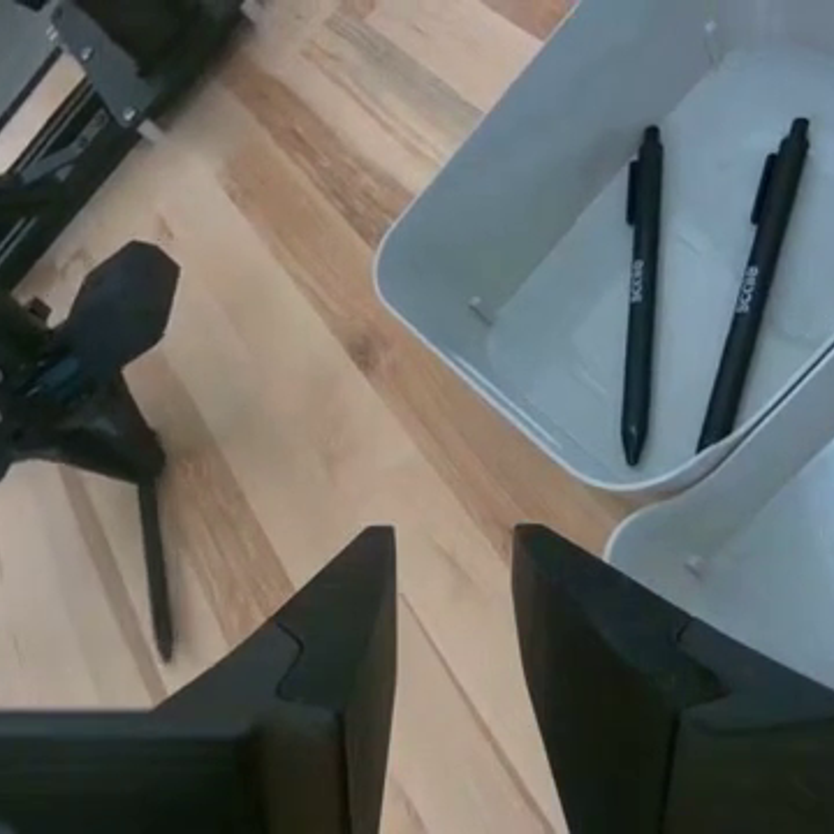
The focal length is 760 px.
What advance is still needed to bring the fingertips level with the black pen near column 645, row 172 (m)? No need to be exact.
around 0.23 meters
Left or right: which way must the jaws travel to line up with the black pen near column 645, row 172?
right
